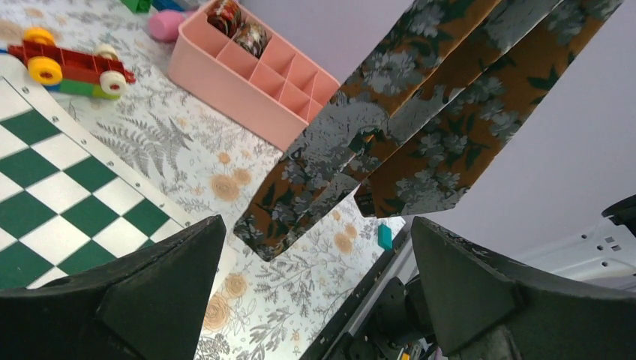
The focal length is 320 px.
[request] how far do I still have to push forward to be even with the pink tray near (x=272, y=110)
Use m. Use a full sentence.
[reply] Along the gripper's pointing direction, the pink tray lies ahead of the fingertips by 0.345 meters.
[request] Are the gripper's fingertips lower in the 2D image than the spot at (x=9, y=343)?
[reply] No.
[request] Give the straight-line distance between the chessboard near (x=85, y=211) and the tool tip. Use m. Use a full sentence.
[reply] The gap between the jaw tips and the chessboard is about 0.293 meters.
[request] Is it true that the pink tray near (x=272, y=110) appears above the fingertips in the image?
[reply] Yes.
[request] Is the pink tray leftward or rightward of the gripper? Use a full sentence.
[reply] To line up with the pink tray, the gripper must shift left.
